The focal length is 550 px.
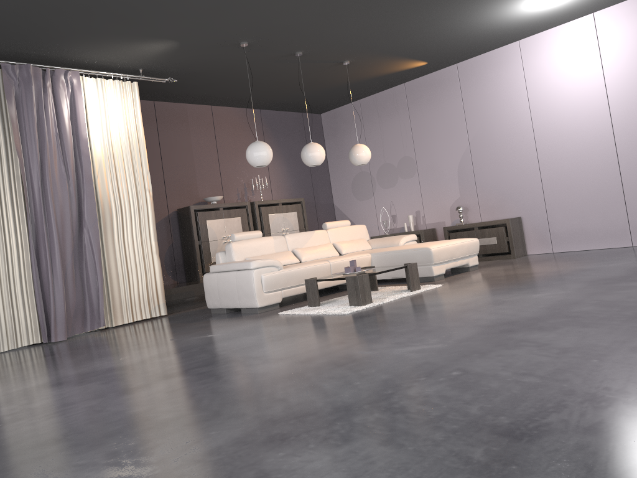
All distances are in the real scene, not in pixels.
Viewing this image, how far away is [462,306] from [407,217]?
517 cm

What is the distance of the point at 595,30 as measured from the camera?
701cm

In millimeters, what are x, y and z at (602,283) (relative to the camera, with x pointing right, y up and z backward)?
(2220, -561, -4308)

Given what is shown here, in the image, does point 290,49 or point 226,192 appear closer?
point 290,49

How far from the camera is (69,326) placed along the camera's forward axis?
570 cm

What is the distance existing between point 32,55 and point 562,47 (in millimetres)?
6457

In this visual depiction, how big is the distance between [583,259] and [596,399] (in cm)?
487

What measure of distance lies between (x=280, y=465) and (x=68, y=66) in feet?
19.3

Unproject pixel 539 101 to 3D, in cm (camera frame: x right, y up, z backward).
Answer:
(304, 151, -757)

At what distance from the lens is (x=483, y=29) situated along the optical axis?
705cm

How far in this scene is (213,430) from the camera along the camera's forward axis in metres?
2.10

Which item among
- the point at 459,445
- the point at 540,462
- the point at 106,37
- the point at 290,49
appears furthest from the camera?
the point at 290,49

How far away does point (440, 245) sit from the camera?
20.5 feet

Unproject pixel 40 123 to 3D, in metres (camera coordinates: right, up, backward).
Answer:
(-2.89, 0.91, -5.72)

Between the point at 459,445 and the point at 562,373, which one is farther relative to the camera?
the point at 562,373

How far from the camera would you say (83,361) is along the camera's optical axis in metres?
4.14

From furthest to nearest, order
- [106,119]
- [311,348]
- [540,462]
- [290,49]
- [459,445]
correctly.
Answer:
[290,49] > [106,119] > [311,348] > [459,445] > [540,462]

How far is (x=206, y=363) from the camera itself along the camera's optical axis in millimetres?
3380

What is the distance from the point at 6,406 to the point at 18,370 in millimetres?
1275

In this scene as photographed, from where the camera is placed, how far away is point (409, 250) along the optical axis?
6330mm

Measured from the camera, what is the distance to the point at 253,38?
245 inches

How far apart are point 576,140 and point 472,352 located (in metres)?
5.50

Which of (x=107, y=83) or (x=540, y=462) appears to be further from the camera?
(x=107, y=83)
